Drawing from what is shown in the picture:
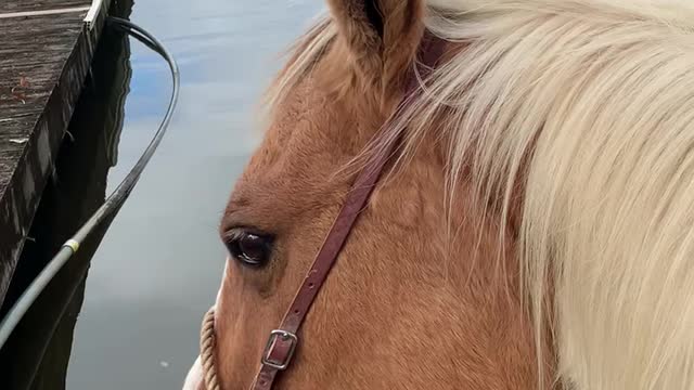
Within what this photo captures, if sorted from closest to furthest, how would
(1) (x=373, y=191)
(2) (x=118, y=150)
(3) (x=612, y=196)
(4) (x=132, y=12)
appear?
1. (3) (x=612, y=196)
2. (1) (x=373, y=191)
3. (2) (x=118, y=150)
4. (4) (x=132, y=12)

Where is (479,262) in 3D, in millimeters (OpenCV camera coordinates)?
(158, 81, 1110)

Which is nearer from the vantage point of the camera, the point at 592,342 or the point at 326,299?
the point at 592,342

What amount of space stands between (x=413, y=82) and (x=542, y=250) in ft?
0.90

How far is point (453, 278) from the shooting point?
1122mm

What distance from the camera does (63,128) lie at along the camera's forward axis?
15.5 ft

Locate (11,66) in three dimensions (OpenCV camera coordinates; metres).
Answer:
(-1.64, -0.63, 4.55)

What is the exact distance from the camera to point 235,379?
4.69ft

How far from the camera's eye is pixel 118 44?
741 cm

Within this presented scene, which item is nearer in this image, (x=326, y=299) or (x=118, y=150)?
(x=326, y=299)

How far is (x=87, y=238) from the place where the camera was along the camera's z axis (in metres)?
4.52

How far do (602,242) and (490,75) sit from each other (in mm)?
254

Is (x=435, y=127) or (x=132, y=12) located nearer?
(x=435, y=127)

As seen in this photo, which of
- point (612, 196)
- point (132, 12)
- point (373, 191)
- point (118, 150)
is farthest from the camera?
point (132, 12)

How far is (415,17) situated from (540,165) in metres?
0.24

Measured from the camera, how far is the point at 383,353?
117 centimetres

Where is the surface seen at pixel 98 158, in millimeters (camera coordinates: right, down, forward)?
(-1535, -224, 5742)

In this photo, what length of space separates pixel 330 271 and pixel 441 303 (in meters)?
0.16

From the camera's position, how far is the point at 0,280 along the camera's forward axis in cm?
323

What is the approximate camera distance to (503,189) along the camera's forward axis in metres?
1.09

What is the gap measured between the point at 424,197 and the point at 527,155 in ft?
0.46

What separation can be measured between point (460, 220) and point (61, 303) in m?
3.60

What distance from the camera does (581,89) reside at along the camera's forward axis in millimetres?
1051
